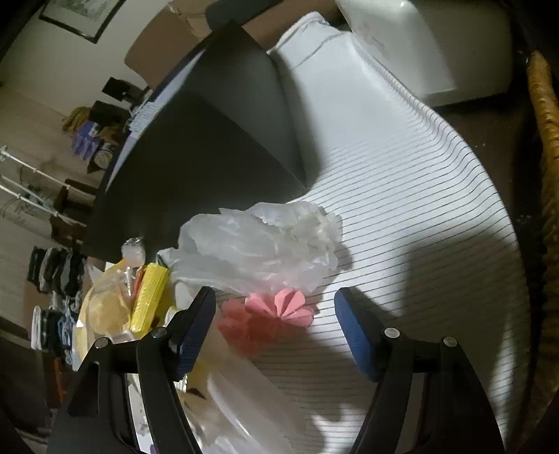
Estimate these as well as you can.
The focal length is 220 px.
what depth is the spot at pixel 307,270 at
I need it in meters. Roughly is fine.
0.12 meters
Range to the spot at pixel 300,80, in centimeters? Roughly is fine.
22 centimeters
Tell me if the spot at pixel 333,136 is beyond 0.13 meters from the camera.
yes
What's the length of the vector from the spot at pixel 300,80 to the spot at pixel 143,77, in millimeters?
1569 millimeters
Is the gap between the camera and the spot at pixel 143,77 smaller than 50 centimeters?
no
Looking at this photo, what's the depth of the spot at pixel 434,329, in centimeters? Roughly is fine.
8 centimeters
